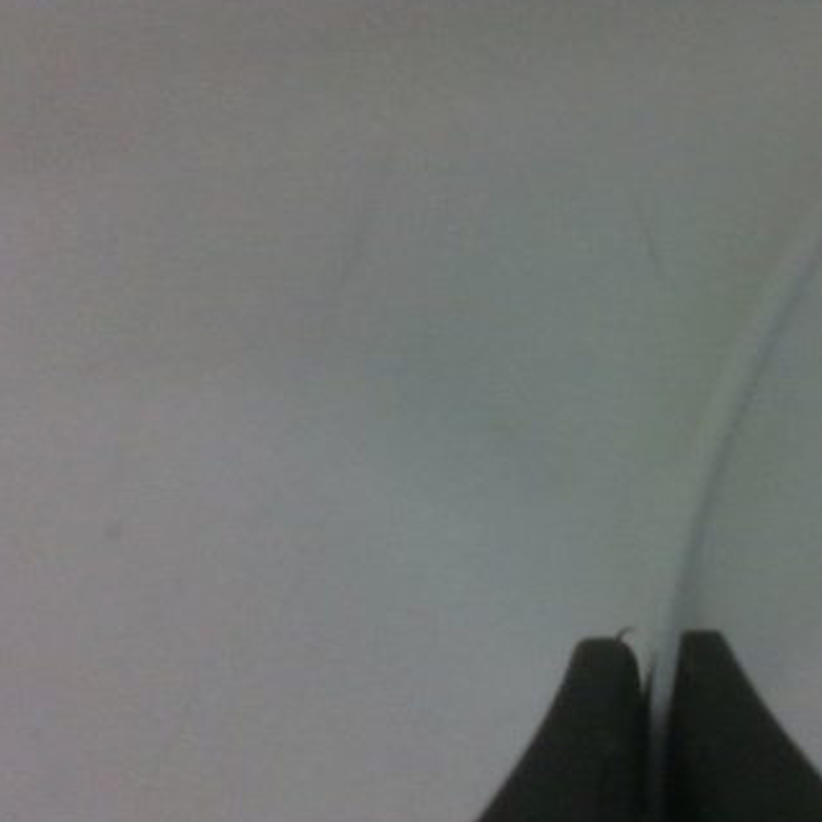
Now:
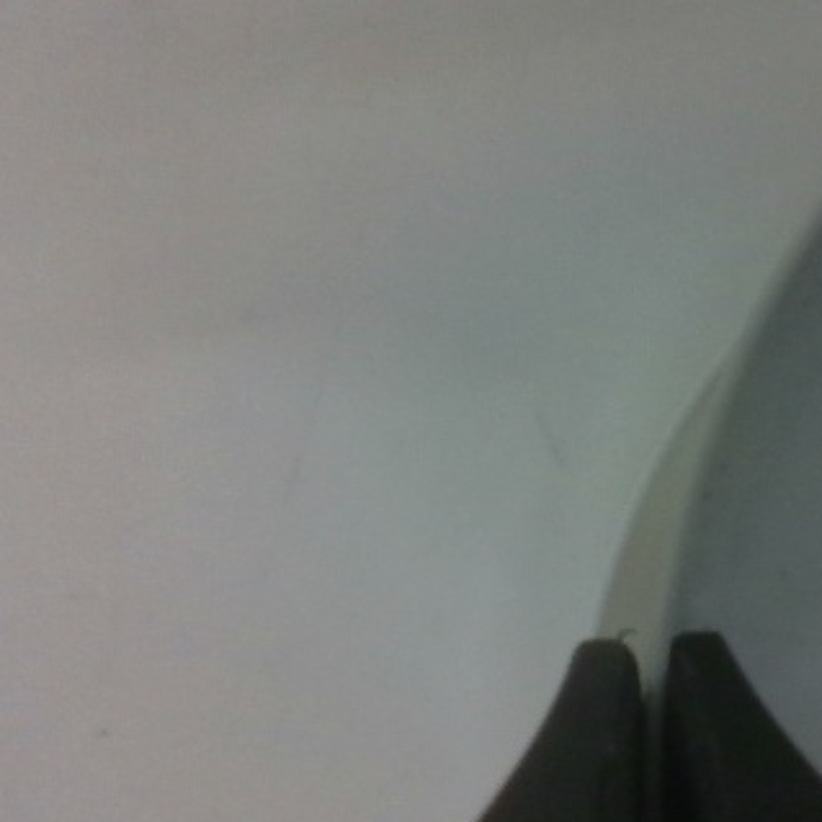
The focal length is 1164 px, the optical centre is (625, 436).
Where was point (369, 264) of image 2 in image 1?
[462, 12]
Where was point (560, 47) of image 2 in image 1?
out of view
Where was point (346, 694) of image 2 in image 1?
[402, 513]
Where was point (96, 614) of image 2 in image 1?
[122, 396]
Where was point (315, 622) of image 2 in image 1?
[373, 429]
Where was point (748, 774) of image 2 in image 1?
on the gripper
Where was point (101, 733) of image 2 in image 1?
[123, 532]
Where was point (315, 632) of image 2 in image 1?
[372, 441]
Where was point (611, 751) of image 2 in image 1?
on the gripper
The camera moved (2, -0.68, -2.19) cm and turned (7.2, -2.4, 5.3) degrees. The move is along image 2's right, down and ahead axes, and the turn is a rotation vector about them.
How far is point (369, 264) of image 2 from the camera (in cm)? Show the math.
Same point in image 1: (462, 12)
Lens distortion: small
Corrected for the turn = (462, 12) rotated by (-7.2, 2.4, -5.3) degrees = (486, 187)
Parallax in x = 486 - 369 = 117 px
Pixels from centre = 486 - 625 = -139 px
Depth = (focal length * move right - pixels from centre * move ahead) / parallax = (1164 * 2 - (-139) * (-2.19)) / 117 = (2328 - 304.41) / 117 = 2023.59 / 117 = 17.3 cm
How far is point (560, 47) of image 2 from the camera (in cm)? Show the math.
Same point in image 1: out of view, so can't triangulate
Depth by eye ~ 18.2 cm
